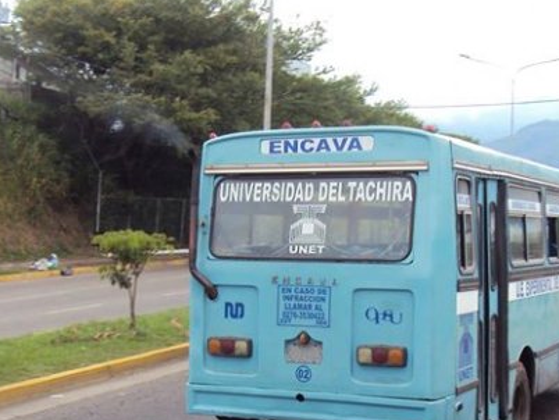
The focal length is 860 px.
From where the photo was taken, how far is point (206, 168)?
6.89 m

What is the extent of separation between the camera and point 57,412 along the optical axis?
29.2ft

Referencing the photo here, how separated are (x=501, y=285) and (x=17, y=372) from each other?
590 centimetres

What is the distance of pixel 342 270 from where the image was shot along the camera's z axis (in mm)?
6143

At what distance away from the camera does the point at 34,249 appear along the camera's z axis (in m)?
32.2

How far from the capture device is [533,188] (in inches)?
324

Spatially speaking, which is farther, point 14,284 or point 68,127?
point 68,127

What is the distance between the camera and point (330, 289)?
6.16 meters

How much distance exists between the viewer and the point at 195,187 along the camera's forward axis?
677 centimetres

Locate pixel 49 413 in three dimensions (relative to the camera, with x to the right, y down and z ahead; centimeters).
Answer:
(-237, 210, 883)

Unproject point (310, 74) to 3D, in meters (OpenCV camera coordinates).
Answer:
(1.43, -6.21, 39.80)

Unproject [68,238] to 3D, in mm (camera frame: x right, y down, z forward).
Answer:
(-8494, 1151, 34811)

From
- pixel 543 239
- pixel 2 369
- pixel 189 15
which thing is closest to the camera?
pixel 543 239

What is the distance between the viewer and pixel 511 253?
7.37 metres

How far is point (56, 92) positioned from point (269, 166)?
30.9m

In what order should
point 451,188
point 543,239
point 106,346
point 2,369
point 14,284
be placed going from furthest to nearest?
point 14,284
point 106,346
point 2,369
point 543,239
point 451,188

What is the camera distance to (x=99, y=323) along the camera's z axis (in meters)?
14.1

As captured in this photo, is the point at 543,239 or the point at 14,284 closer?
the point at 543,239

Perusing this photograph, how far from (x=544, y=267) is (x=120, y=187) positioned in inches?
1245

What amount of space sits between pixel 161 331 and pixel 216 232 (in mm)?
7251

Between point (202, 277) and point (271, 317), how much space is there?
68cm

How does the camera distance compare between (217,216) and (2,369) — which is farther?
(2,369)

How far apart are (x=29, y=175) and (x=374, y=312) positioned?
29.9 metres
